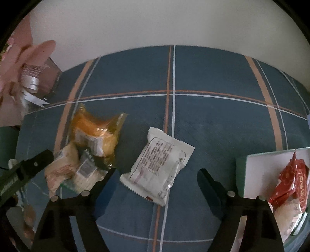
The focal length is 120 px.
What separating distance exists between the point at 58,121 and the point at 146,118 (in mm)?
215

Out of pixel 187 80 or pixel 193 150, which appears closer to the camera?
pixel 193 150

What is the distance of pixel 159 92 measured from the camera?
0.19m

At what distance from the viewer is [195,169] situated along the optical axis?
0.483 feet

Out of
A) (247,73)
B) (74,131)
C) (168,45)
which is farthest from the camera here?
(168,45)

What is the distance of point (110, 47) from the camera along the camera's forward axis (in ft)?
0.76

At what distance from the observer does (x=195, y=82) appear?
0.610 feet

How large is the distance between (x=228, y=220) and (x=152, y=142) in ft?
0.39

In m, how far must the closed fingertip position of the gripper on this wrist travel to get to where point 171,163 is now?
0.02

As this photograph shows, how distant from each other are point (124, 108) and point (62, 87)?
10.12 inches

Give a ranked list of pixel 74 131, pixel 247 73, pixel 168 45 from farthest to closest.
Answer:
pixel 168 45 > pixel 247 73 > pixel 74 131

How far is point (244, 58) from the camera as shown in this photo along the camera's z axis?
0.20 meters

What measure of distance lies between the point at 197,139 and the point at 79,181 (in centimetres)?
17.0

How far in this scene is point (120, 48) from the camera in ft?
0.78

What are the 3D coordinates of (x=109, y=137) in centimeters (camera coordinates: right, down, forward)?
(-6.0, 0.2, 13.9)

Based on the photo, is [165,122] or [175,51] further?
[175,51]

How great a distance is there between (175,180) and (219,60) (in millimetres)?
260

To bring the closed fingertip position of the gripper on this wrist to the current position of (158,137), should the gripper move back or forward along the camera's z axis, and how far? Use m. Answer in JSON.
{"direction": "forward", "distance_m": 0.027}

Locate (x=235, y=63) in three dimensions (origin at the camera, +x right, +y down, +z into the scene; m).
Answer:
(0.182, -0.169, 0.192)

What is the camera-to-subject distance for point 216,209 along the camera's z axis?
6.3 cm

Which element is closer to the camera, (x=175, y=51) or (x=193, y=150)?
(x=193, y=150)

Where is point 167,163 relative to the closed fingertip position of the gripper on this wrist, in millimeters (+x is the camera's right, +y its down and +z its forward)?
(11, -4, 8)

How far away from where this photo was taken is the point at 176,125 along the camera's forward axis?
168 mm

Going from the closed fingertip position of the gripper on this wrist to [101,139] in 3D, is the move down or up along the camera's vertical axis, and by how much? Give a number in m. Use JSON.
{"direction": "up", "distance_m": 0.032}

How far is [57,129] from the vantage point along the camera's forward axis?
0.660 feet

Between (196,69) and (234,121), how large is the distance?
12.1 centimetres

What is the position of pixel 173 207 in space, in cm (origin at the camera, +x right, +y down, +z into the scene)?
(2.2, 9.4, 13.6)
